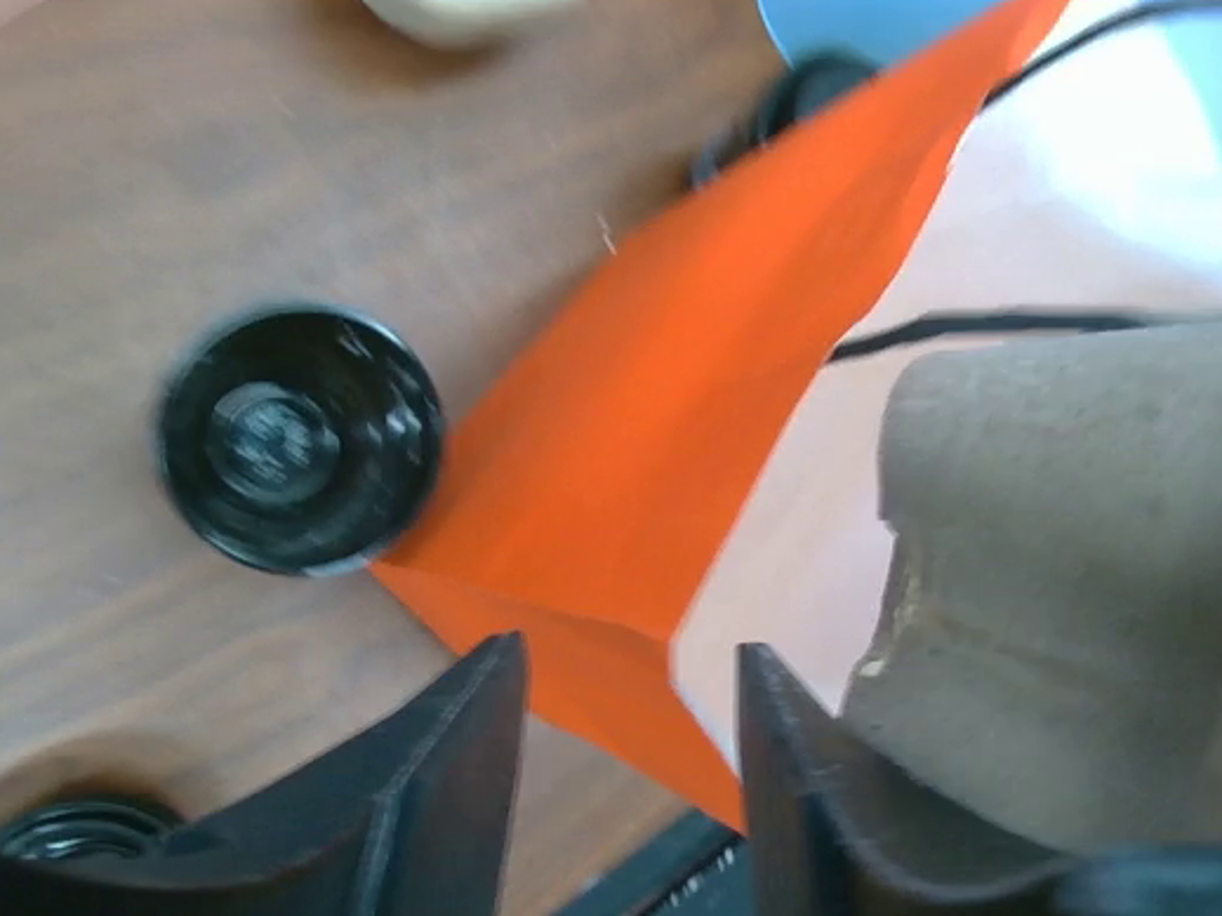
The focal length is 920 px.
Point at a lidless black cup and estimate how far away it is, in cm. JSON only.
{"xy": [300, 420], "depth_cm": 35.7}
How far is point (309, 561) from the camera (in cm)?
30.6
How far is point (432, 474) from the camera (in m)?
0.318
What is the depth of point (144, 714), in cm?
35.8
